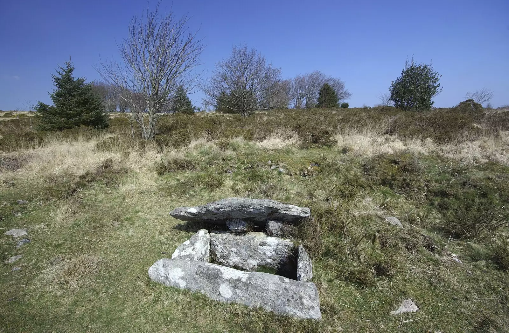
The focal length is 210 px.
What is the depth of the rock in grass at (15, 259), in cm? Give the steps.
Edge pixels: (6, 262), (21, 255)
Real size ≈ 25.7 cm
Size in pixels = √((21 - 6)² + (262 - 255)²) = 17 px
Depth = focal length × real size / size in pixels = 210 × 25.7 / 17 = 317.5 cm
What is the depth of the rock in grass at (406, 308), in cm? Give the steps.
Edge pixels: (390, 313), (418, 308)
Real size ≈ 31.8 cm
Size in pixels = √((418 - 390)² + (313 - 308)²) = 28 px
Depth = focal length × real size / size in pixels = 210 × 31.8 / 28 = 238.5 cm
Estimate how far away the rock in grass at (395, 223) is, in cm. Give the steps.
Edge pixels: (385, 218), (402, 225)
Real size ≈ 34.7 cm
Size in pixels = √((402 - 385)² + (225 - 218)²) = 18 px
Depth = focal length × real size / size in pixels = 210 × 34.7 / 18 = 404.8 cm
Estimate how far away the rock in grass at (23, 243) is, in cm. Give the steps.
Edge pixels: (16, 246), (30, 239)
Real size ≈ 26.4 cm
Size in pixels = √((30 - 16)² + (246 - 239)²) = 16 px
Depth = focal length × real size / size in pixels = 210 × 26.4 / 16 = 346.5 cm
